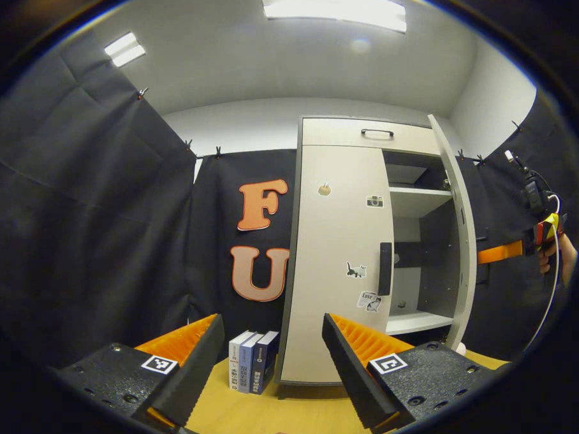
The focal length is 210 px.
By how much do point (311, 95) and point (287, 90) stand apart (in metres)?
0.277

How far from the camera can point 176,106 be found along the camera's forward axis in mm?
1983

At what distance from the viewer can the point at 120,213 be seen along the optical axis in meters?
0.557

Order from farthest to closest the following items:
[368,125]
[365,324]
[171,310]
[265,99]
[265,99]
[171,310]
[368,125]
[365,324]

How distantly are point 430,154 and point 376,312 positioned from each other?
1.933ft

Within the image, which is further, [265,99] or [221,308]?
[265,99]

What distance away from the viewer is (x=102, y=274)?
43.8cm

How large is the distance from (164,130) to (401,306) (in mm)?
1406

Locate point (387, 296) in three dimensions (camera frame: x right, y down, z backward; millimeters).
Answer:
(255, 228, -444)

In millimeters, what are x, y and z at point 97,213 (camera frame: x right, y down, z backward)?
(-622, -14, -445)

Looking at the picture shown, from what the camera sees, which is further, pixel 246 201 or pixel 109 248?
pixel 246 201

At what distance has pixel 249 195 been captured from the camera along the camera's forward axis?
1.113 meters

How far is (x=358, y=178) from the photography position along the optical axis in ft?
1.830

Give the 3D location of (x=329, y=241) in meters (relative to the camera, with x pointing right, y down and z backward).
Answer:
(0.103, 0.069, -0.506)

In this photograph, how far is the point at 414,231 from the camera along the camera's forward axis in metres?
0.748

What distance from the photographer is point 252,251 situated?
101.3 centimetres

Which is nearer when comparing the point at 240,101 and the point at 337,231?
the point at 337,231

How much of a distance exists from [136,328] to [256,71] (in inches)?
97.19

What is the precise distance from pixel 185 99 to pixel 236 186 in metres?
1.883

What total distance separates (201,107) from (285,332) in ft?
8.713

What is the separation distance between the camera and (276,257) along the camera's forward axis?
3.232ft

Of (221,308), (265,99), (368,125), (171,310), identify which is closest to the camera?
(368,125)

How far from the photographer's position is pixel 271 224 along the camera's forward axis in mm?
1042
